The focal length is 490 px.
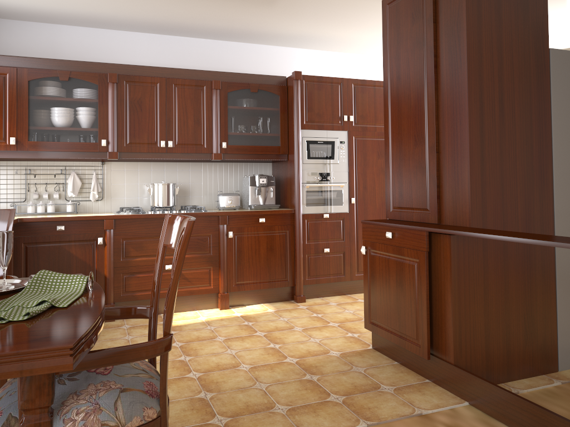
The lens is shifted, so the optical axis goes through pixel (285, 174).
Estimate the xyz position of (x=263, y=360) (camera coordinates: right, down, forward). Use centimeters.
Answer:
(-13, 109, 288)

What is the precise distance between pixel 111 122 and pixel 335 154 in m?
1.97

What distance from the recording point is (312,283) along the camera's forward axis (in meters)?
4.42

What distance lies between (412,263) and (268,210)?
1849 millimetres

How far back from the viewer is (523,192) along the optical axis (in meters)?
2.58

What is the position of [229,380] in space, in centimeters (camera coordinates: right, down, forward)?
(-29, 108, 258)

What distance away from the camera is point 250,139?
4373mm

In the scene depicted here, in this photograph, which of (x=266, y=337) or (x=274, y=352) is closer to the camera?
(x=274, y=352)

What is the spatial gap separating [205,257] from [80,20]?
2.26 meters

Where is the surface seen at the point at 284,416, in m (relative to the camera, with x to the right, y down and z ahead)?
(0.00, 1.07, 2.17)

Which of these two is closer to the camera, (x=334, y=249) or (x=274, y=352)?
(x=274, y=352)

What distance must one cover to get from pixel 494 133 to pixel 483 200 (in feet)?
1.15

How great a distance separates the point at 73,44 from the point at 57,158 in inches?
43.9

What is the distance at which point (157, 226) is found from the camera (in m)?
3.94

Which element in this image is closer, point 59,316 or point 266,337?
point 59,316

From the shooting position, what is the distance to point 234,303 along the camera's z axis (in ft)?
13.7

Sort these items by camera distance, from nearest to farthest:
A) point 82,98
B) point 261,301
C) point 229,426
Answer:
point 229,426, point 82,98, point 261,301

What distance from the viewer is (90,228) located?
12.3 feet

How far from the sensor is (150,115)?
406cm

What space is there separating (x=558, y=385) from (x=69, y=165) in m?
3.86

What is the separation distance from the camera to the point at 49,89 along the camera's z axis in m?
3.80

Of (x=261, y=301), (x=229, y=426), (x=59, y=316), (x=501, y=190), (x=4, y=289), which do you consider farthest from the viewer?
(x=261, y=301)

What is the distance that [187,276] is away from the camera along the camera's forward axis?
401 centimetres
